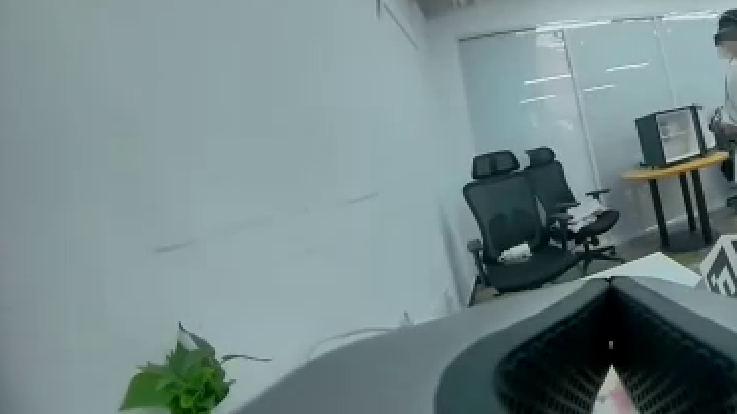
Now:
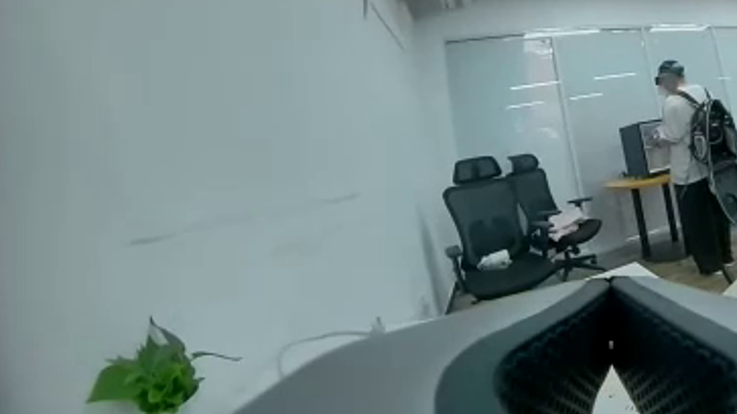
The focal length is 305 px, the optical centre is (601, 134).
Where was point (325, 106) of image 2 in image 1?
[344, 107]
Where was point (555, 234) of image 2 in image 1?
[574, 226]
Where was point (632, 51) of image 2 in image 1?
[645, 41]
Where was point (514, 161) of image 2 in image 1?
[531, 155]
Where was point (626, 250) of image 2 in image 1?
[645, 240]
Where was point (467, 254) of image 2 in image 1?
[489, 248]
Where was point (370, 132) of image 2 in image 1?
[389, 131]
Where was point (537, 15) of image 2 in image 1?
[548, 8]
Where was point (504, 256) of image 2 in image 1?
[524, 249]
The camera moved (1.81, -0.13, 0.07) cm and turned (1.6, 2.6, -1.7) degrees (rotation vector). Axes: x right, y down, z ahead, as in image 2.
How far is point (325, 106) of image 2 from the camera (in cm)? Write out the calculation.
Same point in image 1: (344, 107)
Lens distortion: too large to triangulate
Depth ~ 90.7 cm
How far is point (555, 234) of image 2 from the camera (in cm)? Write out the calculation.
Same point in image 1: (574, 226)
Lens distortion: small
With the camera's turn undone = (574, 226) rotated by (-1.6, -2.6, 1.7) degrees = (557, 235)
Shift in x = 557 - 555 = 2 px, too small to triangulate
Depth ~ 236.4 cm
